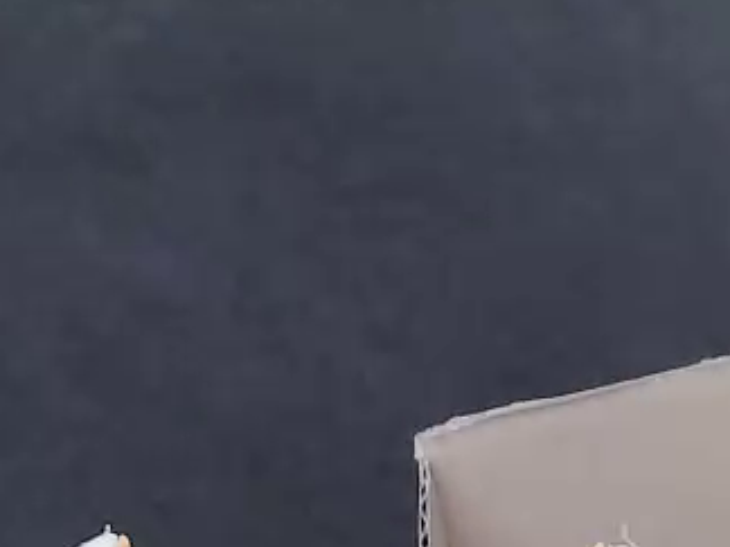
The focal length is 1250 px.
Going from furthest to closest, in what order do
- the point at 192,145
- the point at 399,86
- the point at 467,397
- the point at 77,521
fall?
the point at 399,86 > the point at 192,145 > the point at 467,397 > the point at 77,521

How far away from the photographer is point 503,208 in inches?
17.14

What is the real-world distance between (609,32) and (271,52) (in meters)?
0.161

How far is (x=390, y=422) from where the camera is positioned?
0.359m

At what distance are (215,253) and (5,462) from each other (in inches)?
4.01

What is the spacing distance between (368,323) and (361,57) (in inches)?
5.32

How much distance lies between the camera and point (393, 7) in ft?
1.655

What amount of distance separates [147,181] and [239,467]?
0.113 meters

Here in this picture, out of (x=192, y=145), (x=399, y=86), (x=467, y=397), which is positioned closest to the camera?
(x=467, y=397)

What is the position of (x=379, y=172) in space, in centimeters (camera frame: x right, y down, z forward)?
(0.5, -3.5, 43.2)

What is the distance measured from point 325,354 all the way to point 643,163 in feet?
0.565

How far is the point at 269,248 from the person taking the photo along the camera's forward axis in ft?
1.297

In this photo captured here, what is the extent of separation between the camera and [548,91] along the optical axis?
49.2cm

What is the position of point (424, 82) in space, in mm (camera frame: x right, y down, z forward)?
(23, -74, 475)

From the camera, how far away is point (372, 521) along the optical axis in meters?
0.335

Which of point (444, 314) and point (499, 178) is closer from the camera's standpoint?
point (444, 314)

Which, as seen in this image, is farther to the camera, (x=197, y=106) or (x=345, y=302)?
(x=197, y=106)

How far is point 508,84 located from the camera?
48.6 cm

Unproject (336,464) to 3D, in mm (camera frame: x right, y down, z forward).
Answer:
(-8, 53, 344)

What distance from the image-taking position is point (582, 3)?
0.546 m

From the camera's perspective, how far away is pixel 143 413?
34.0 cm

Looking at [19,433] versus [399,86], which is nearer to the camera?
[19,433]

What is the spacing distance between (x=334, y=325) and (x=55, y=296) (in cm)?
8.5
